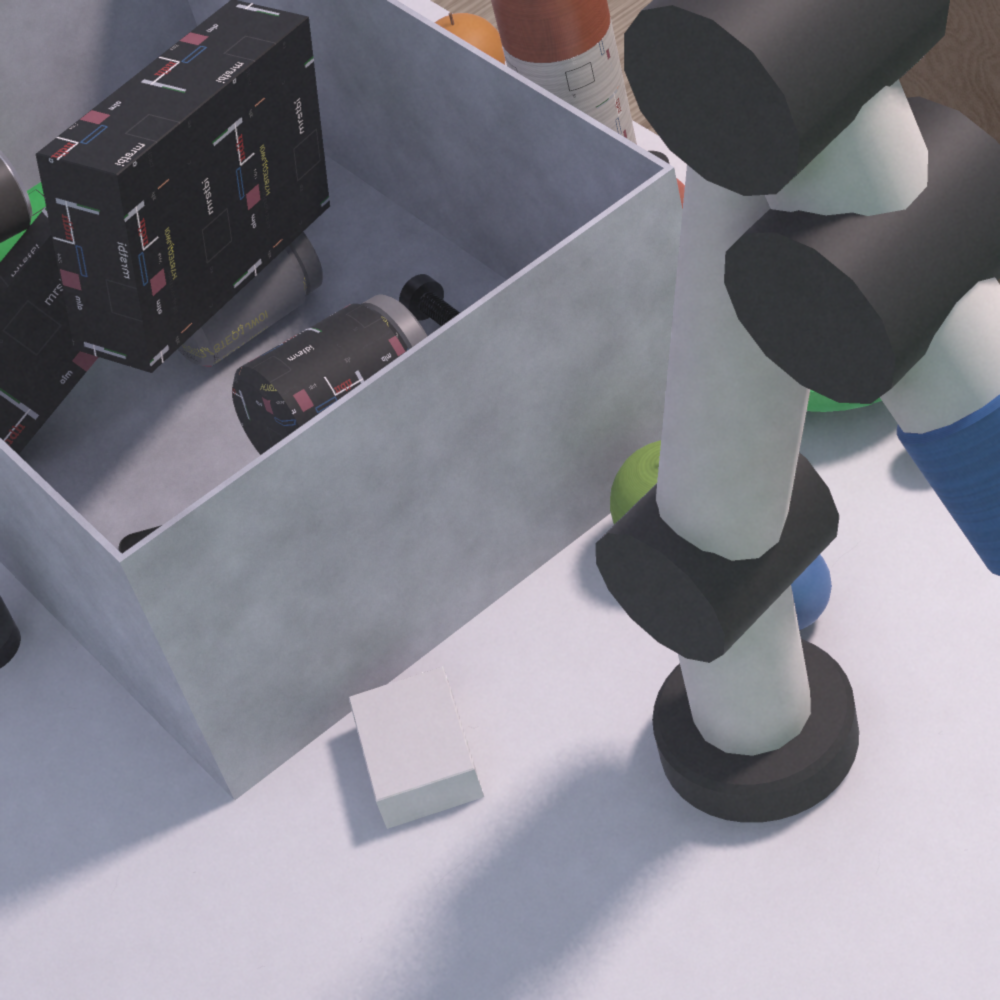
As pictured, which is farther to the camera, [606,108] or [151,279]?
[606,108]

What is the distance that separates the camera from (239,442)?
1.66 metres

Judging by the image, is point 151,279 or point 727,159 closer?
point 727,159

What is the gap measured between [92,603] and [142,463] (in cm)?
23.9

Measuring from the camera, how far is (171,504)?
1630 mm

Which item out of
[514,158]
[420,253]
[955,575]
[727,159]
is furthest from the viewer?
[420,253]

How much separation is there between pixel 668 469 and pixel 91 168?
1.528 feet

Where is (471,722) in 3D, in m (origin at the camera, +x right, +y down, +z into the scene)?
(-0.017, 0.133, 1.457)

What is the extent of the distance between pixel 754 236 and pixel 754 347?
0.356 feet

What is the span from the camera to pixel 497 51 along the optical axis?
6.014ft

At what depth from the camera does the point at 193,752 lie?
146.9 cm

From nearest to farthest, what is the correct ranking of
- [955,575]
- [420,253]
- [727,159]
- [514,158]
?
[727,159]
[955,575]
[514,158]
[420,253]

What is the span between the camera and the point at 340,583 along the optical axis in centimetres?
141.7

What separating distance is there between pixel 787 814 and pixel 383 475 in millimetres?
298

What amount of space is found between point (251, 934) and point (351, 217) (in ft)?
2.01

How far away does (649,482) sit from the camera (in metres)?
1.46

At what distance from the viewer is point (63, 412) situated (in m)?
1.71

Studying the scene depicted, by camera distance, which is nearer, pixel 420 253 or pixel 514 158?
pixel 514 158

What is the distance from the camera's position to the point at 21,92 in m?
1.83

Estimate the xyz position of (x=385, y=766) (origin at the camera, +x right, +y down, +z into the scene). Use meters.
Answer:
(-0.066, 0.154, 1.411)

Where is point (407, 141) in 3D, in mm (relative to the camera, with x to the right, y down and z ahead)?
(-65, -251, 1707)

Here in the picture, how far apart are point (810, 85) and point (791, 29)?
2.2cm

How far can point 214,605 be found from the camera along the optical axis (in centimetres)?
135.8
